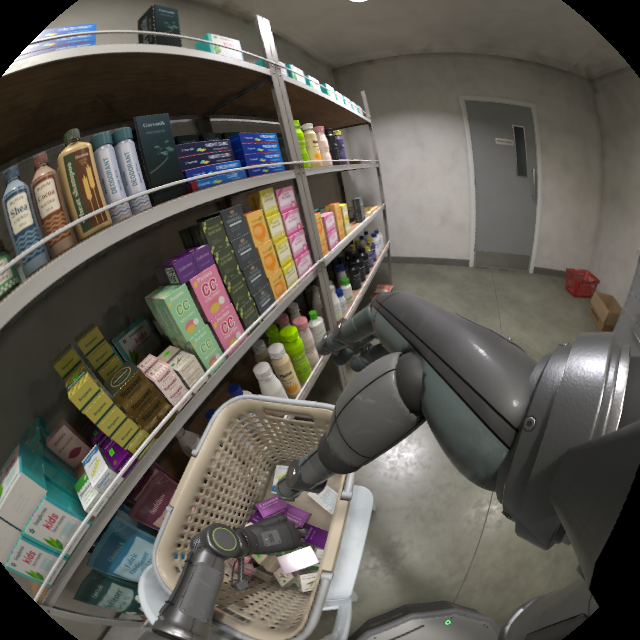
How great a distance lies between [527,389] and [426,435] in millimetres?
1319

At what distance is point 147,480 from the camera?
47.2 cm

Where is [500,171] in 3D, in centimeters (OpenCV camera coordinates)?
(194.1, -159.7, 173.4)

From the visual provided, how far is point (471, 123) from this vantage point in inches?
61.82

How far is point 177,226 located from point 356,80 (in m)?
2.680

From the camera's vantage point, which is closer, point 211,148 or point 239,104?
point 211,148

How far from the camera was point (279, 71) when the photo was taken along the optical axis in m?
0.542

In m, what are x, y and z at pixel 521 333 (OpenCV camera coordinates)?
(1.628, 0.109, 1.476)

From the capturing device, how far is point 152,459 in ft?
1.217

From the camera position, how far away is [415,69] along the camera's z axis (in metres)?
1.413

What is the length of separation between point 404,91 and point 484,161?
44.99 inches

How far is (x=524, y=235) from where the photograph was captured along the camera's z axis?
6.493 feet

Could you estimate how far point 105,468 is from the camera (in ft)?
0.895

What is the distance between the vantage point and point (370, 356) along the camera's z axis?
8.93 inches

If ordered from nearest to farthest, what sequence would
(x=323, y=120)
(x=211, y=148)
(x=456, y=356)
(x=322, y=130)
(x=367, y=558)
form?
1. (x=456, y=356)
2. (x=211, y=148)
3. (x=367, y=558)
4. (x=322, y=130)
5. (x=323, y=120)

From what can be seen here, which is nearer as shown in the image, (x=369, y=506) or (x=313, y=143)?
(x=369, y=506)

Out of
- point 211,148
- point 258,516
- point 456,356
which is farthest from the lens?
point 258,516

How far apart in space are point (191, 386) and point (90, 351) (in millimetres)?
248

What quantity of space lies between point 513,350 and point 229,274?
0.600m

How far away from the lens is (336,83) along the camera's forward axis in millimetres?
1829

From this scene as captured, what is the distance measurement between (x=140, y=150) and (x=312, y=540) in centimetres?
101.7

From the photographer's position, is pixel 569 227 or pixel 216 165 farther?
pixel 569 227

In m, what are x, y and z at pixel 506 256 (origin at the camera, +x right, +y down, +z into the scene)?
(2.243, -0.764, 2.234)
